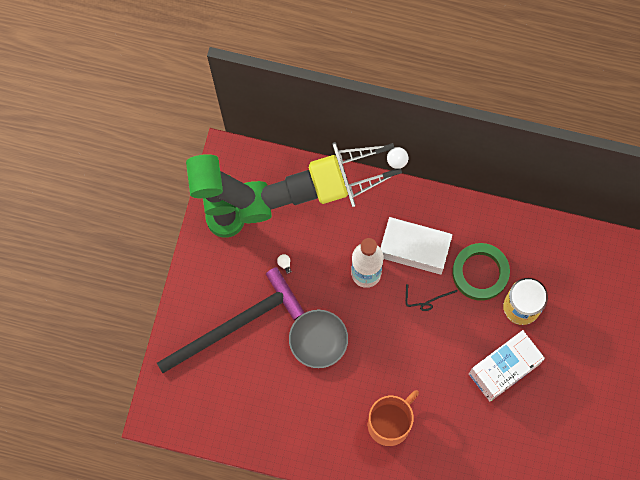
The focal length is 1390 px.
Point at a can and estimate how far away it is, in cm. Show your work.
Location: (525, 301)
Edge pixels: (509, 292), (541, 310)
Apparent span = sqrt((541 - 509)^2 + (310 - 292)^2) = 37 px
Physical span ≈ 7.0 cm
Distance = focal length * physical span / apparent span = 1390 * 7.0 / 37 = 263.0 cm
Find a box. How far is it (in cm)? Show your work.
Location: (415, 245)
Edge pixels: (383, 237), (446, 254)
Apparent span = sqrt((446 - 383)^2 + (254 - 237)^2) = 65 px
Physical span ≈ 12.9 cm
Distance = focal length * physical span / apparent span = 1390 * 12.9 / 65 = 275.9 cm
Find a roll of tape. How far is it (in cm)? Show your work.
Location: (493, 255)
Edge pixels: (461, 292), (500, 252)
Apparent span = sqrt((500 - 461)^2 + (292 - 252)^2) = 56 px
Physical span ≈ 11.4 cm
Distance = focal length * physical span / apparent span = 1390 * 11.4 / 56 = 283.0 cm
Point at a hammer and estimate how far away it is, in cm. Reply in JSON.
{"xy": [239, 321], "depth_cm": 274.4}
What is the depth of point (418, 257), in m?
2.741
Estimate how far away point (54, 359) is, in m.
3.429
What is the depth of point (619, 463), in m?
2.692
